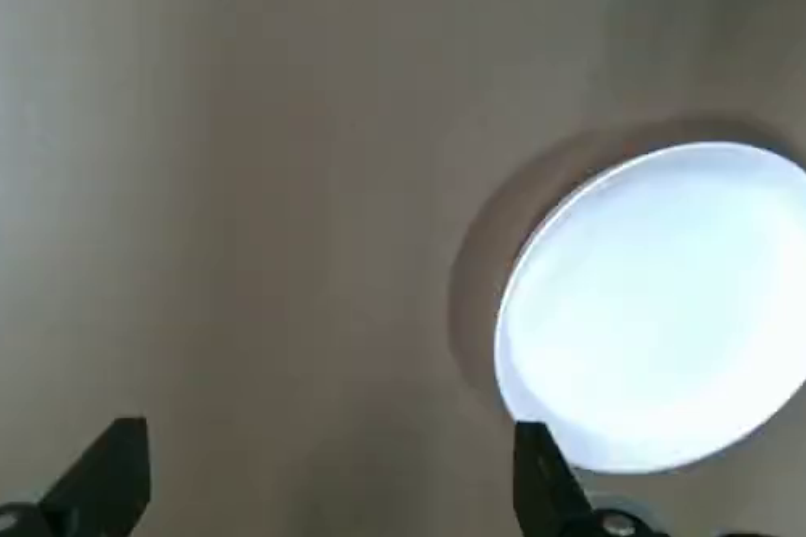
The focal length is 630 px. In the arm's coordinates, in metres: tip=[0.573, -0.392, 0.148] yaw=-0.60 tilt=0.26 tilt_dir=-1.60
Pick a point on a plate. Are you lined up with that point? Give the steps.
Plate: at (671, 306)
Spot straight below the gripper: (310, 230)
Gap right in the image ≈ 0.191 m
Gap up in the image ≈ -0.052 m
Image right, in the arm's axes = (cos(yaw), sin(yaw)) = (cos(-0.60), sin(-0.60)) = (0.825, -0.565)
Image up, in the arm's axes = (-sin(yaw), cos(yaw)) = (0.565, 0.825)
Move = gap right × image right + gap up × image up = 0.191 × (0.825, -0.565) + (-0.052) × (0.565, 0.825) = (0.128, -0.151) m
Target = tip + move = (0.573, -0.392) + (0.128, -0.151) = (0.701, -0.543) m
Distance to move = √(0.128² + (-0.151)²) = 0.198 m
Lined up (within 0.02 m)? 0.198 ≥ 0.02, so no
